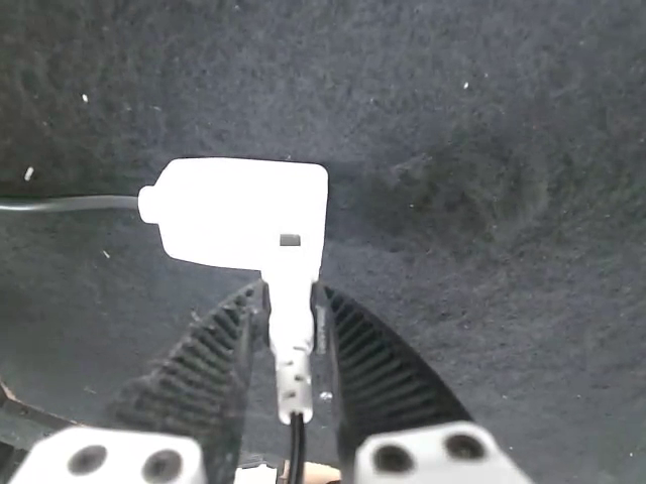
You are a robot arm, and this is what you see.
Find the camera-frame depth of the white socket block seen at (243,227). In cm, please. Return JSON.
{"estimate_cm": 13.2}
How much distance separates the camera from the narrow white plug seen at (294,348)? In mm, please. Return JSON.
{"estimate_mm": 121}
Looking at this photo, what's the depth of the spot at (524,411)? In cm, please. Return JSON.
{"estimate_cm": 20.9}
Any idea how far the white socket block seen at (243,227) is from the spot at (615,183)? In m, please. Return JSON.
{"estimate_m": 0.109}
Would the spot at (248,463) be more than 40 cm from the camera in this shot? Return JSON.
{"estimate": false}
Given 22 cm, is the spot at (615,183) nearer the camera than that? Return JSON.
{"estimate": true}
